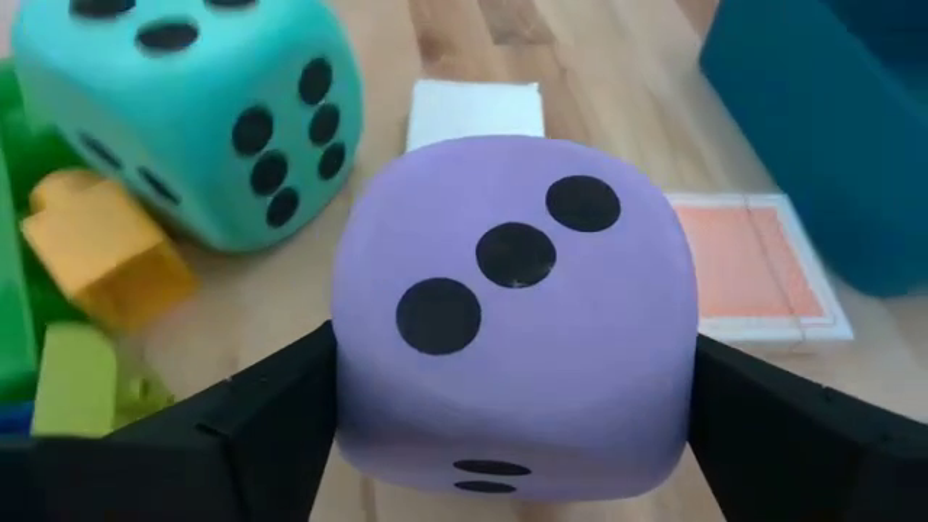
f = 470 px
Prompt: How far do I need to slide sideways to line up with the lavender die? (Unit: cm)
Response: 0.3 centimeters left

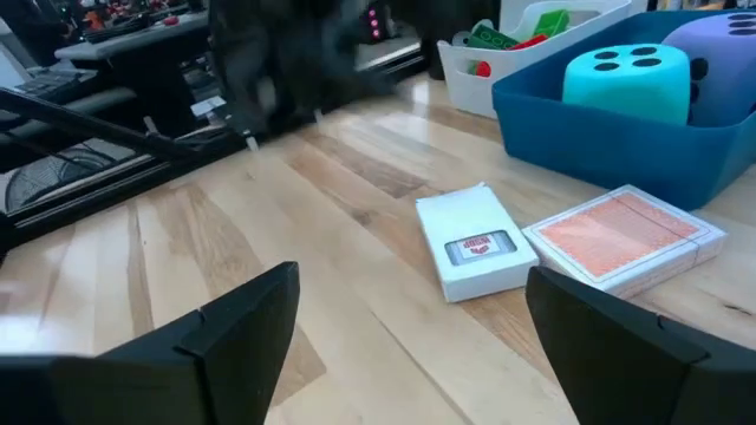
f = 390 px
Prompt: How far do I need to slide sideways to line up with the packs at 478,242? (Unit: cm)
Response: 5.7 centimeters right

